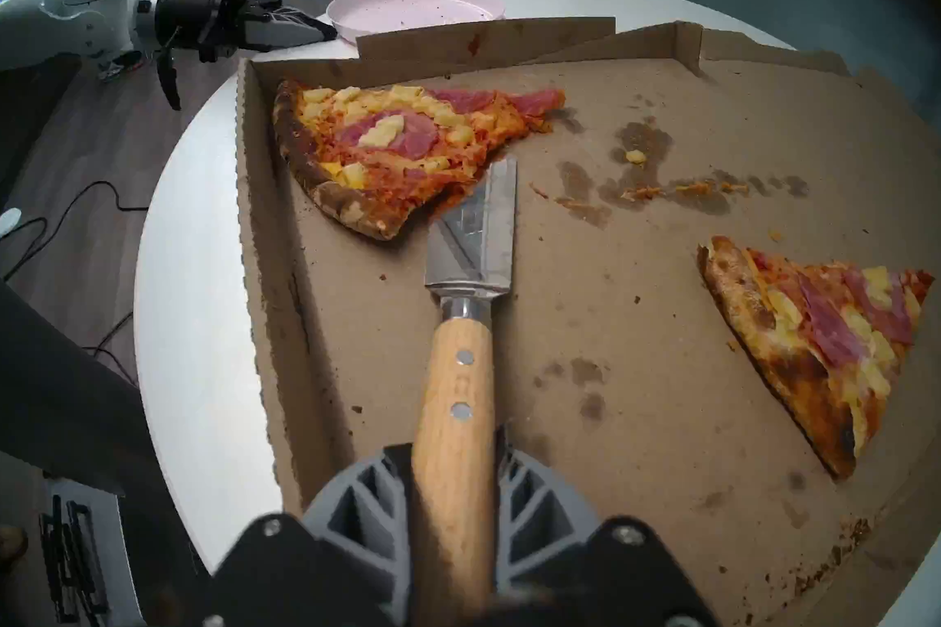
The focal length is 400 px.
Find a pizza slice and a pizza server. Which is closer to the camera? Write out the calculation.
Pizza slice: at (826, 332), depth: about 17.3 cm
Pizza server: at (470, 237), depth: about 20.1 cm
Depths: 17.3 < 20.1
Closer: pizza slice
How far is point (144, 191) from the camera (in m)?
1.370
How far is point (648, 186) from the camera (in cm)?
24.7
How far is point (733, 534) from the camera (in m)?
0.142
